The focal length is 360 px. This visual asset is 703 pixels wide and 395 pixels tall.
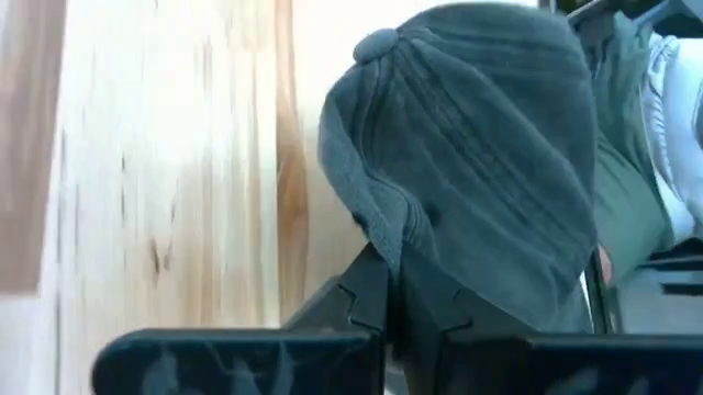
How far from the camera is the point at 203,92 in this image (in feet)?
0.54

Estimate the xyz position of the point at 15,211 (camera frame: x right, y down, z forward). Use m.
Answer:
(-0.121, 0.004, 0.126)

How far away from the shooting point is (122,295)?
136 mm

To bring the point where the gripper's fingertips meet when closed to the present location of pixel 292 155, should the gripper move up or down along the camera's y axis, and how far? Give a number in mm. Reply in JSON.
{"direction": "up", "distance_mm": 42}

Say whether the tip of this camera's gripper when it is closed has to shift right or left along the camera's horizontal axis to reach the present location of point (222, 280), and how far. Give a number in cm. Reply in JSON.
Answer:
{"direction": "left", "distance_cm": 6.7}

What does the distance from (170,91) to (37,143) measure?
0.05m

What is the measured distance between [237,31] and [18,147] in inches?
4.08

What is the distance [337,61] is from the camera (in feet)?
0.66

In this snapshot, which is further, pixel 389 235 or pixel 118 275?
pixel 118 275

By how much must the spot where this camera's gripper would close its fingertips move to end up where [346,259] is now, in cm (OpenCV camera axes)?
(-1.4, 1.1, 7.3)

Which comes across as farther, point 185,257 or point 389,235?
point 185,257

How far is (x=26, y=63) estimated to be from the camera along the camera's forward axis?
0.442 feet

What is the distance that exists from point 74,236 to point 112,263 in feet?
0.06

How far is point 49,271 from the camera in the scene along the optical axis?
12.7 cm

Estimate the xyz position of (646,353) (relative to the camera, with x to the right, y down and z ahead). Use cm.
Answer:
(2.8, 1.5, 3.4)

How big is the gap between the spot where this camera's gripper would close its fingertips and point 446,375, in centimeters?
5.3

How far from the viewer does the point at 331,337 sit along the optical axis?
0.04 meters

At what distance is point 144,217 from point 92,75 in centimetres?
6.2

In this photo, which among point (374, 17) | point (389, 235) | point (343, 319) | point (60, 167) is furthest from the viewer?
point (374, 17)

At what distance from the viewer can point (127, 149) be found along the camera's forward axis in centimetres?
14.5

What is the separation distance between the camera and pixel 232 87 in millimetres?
170

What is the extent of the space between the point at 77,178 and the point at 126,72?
0.05 meters

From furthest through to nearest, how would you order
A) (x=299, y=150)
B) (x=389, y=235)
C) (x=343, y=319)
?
(x=299, y=150)
(x=389, y=235)
(x=343, y=319)

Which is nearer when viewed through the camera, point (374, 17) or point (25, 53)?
point (25, 53)

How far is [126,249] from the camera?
0.14 m

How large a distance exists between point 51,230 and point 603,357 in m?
0.17

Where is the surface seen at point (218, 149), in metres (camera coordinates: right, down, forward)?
(-0.062, -0.023, 0.162)
